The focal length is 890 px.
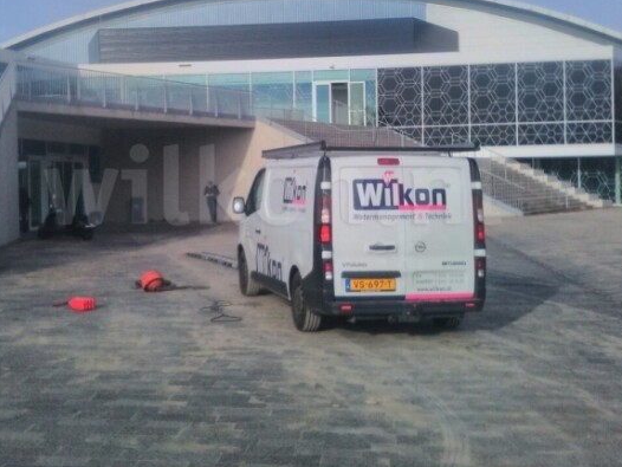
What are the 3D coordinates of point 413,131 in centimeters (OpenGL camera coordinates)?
(463, 462, -4047)

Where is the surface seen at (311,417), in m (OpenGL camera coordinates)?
(0.00, -1.38, -6.78)

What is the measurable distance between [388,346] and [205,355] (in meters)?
2.02

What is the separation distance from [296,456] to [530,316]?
21.8 ft

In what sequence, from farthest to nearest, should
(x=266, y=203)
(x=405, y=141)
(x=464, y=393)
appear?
(x=405, y=141)
(x=266, y=203)
(x=464, y=393)

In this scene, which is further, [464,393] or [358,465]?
[464,393]

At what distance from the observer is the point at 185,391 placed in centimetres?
751

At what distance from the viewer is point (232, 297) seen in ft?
43.3

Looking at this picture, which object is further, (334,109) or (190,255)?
(334,109)

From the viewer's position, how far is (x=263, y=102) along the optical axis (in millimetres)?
32185

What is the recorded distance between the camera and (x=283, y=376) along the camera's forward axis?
26.8ft

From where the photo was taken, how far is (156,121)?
27.7m

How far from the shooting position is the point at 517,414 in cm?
696

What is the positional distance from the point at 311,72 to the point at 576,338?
32.1 meters

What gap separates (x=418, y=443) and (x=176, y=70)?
3814cm

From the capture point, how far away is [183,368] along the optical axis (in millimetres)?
8423

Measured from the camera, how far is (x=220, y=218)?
31.6m

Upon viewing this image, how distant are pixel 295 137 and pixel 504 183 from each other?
8.58 metres

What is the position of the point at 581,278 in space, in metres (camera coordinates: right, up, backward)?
(4.68, -0.77, -15.73)

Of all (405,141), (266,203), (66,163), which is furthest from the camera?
(405,141)

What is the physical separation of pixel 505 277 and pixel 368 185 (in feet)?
22.6

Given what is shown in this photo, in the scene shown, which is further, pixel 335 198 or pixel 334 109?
pixel 334 109

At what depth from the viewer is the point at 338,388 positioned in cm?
775
